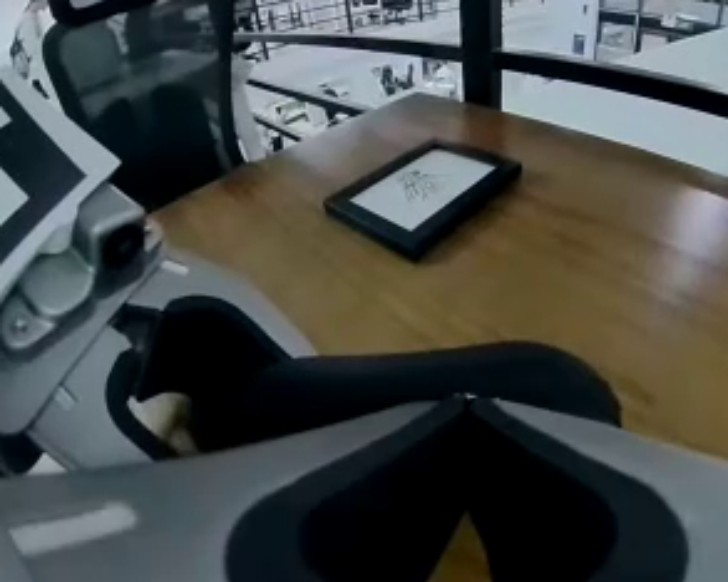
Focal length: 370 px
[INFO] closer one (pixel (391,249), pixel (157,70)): pixel (391,249)
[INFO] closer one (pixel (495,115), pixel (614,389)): pixel (614,389)
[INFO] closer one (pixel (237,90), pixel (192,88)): pixel (192,88)
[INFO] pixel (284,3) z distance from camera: 363 cm
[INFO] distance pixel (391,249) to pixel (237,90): 98 cm
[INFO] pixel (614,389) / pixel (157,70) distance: 96 cm
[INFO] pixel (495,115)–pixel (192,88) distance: 68 cm
